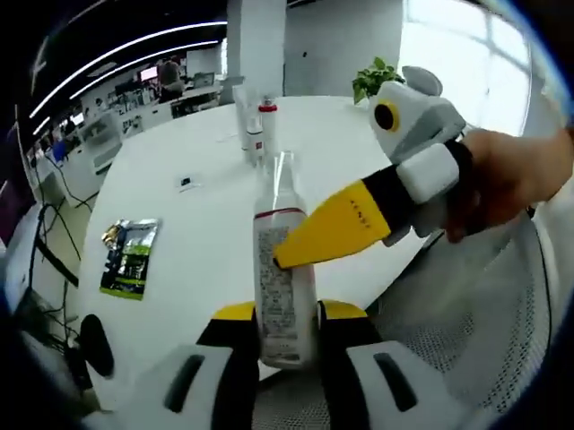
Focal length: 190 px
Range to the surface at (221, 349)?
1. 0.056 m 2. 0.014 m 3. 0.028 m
1

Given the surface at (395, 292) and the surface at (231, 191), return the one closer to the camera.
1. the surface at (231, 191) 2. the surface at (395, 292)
2

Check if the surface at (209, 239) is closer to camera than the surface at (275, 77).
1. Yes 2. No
1

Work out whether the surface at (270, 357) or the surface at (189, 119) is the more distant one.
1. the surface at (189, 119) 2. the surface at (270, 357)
1

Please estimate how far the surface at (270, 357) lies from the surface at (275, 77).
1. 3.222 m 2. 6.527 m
1

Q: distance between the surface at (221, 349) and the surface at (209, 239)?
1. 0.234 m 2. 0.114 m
1

